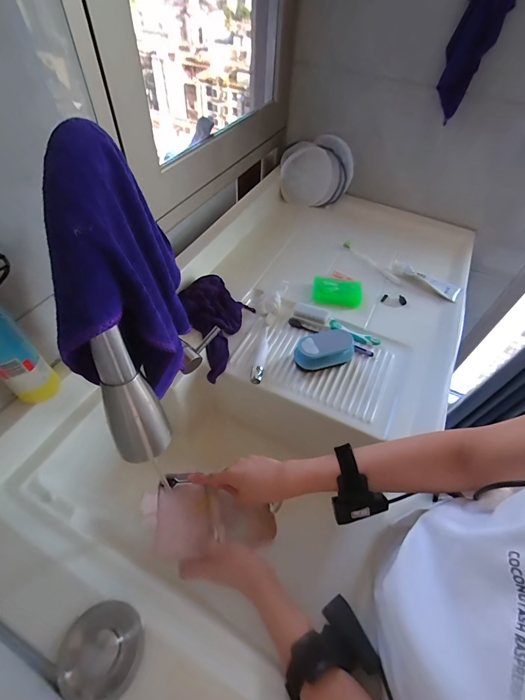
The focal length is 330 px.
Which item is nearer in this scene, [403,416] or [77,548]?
[77,548]

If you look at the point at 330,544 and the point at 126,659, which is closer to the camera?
the point at 126,659

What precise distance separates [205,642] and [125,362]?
0.337 m

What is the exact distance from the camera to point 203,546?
17.33 inches

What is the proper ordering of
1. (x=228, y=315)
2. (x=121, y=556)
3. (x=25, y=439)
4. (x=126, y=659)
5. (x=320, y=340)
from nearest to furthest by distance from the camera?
1. (x=126, y=659)
2. (x=121, y=556)
3. (x=25, y=439)
4. (x=320, y=340)
5. (x=228, y=315)

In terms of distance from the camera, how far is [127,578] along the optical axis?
402mm

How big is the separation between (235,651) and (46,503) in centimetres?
31.3

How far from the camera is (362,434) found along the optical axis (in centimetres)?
55.4

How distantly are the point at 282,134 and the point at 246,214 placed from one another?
27.8 centimetres

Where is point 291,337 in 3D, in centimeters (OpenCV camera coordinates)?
(6.0, -2.5, 67.7)

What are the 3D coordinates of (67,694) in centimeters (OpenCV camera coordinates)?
(-19.5, 34.3, 32.6)

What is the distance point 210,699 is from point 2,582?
269mm

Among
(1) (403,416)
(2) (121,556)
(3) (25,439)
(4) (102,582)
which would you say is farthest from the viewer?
(1) (403,416)

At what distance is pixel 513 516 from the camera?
231 millimetres

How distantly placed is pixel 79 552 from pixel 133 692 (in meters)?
0.160

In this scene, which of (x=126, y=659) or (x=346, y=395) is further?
(x=346, y=395)

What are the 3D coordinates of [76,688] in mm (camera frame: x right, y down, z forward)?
(-187, 340, 329)

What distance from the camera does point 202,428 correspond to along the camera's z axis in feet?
2.260

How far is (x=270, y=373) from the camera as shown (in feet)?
2.054

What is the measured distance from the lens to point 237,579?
42.0 centimetres

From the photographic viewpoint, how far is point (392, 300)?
0.752 m

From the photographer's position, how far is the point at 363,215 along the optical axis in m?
1.026

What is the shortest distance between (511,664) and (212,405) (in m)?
0.574
